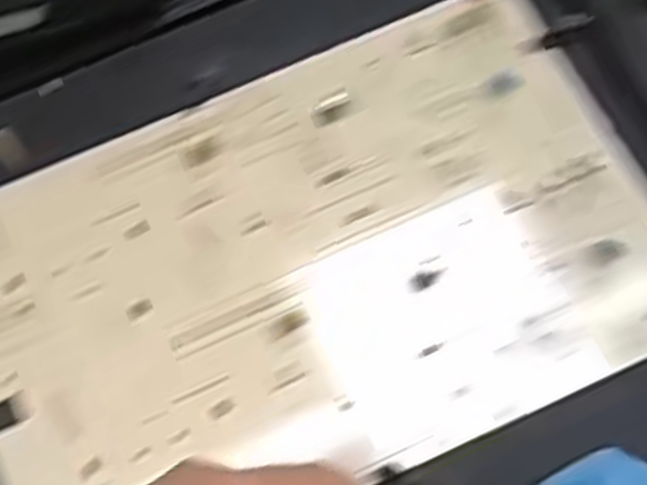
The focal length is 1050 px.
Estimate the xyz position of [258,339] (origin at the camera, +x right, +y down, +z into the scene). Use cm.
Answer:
(-2.8, 3.9, 43.4)

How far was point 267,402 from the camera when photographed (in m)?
0.426

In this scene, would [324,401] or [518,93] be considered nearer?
[324,401]

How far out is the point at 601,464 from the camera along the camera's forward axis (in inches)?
15.52

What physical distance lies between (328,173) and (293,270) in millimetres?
46

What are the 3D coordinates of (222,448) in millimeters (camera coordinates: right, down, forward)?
(-41, 81, 418)

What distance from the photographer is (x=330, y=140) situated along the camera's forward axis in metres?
0.463

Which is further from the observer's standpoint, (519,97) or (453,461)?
(519,97)

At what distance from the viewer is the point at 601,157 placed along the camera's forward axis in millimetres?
476

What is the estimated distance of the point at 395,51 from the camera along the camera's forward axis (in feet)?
1.584

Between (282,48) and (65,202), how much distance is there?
118 millimetres

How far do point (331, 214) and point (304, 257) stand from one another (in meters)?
0.023

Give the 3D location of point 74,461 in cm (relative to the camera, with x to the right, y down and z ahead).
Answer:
(-9.9, 8.7, 41.0)

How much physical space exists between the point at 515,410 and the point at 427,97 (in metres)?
0.136

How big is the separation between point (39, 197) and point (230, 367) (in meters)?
0.108

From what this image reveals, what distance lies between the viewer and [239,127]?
1.512 ft

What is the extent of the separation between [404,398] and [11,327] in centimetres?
16.0

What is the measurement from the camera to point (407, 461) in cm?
42.5

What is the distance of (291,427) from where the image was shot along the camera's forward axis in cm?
42.4

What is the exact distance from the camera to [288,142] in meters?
0.461
